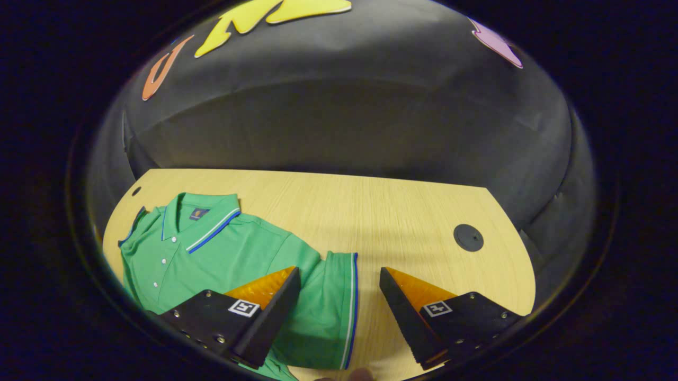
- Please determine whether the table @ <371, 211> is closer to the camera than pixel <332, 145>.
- Yep
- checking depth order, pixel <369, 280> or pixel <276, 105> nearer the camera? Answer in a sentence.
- In this photo, of pixel <369, 280> and pixel <276, 105>, the one closer to the camera is pixel <369, 280>.
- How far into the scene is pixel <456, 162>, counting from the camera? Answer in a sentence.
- The range from the camera to pixel <456, 162> is 25.9 cm.
